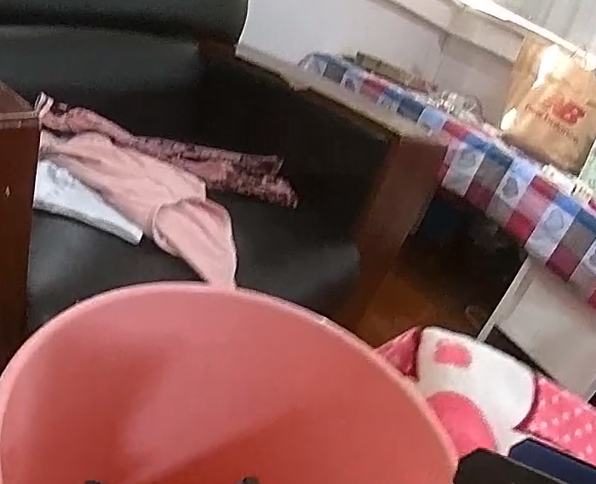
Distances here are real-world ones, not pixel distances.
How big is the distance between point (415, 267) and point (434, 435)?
157.8cm

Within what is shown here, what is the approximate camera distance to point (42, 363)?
20.8 centimetres

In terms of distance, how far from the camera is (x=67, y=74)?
2.703 feet

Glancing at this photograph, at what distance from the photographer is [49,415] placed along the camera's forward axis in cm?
21.7

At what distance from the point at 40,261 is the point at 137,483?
29.3 cm

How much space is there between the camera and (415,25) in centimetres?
201.9

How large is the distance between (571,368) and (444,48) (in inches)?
60.22

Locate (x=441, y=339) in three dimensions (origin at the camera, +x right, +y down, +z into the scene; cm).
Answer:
(11.0, 6.8, 38.3)

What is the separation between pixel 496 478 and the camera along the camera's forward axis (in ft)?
0.44

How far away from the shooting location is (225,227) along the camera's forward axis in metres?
0.69

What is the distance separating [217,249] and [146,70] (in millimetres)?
482

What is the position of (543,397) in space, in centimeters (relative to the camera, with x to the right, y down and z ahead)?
(20.3, 11.0, 37.9)

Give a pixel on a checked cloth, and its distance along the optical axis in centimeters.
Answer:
[563, 213], 126.0 centimeters

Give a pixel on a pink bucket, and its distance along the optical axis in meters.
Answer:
(180,400), 0.307 meters

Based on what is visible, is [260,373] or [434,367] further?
[434,367]

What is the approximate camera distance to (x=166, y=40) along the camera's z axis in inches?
38.78

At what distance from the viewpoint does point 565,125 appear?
1.55 metres

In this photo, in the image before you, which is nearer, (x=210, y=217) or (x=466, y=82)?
(x=210, y=217)

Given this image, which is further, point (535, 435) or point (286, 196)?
point (286, 196)
